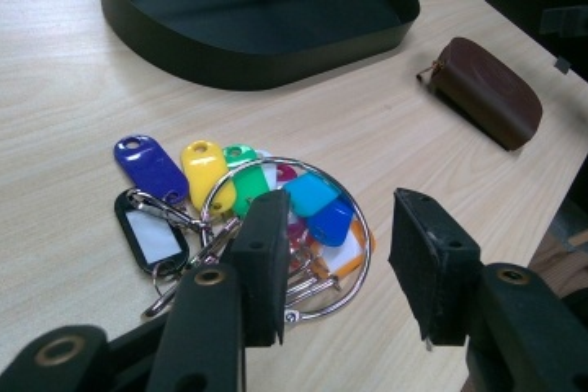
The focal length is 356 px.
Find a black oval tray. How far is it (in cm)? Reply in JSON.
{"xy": [208, 69], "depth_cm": 21.2}
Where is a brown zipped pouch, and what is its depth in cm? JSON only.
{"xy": [489, 90], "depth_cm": 29.5}
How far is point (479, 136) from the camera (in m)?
0.31
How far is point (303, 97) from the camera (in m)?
0.25
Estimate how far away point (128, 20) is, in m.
0.20
